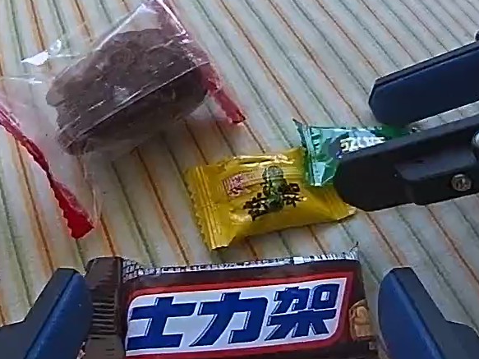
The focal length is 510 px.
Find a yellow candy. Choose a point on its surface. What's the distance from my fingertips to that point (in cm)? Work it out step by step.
Where the fingertips would meet: pixel (233, 275), depth ≈ 13.1 cm
Yellow candy: pixel (255, 192), depth ≈ 14.7 cm
Forward = object depth - fingertip depth = 14.7 - 13.1 = 1.6 cm
Right of the fingertips ≈ 0.6 cm
Down from the fingertips ≈ -2.1 cm
Distance = √(forward² + right² + down²) = √(1.6² + 0.6² + (-2.1)²) = 2.7 cm
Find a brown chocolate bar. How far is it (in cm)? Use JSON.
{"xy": [186, 322], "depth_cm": 11.4}
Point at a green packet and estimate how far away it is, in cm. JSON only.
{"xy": [324, 144], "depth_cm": 16.3}
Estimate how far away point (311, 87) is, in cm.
18.4
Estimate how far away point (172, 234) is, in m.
0.15
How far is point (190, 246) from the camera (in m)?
0.15
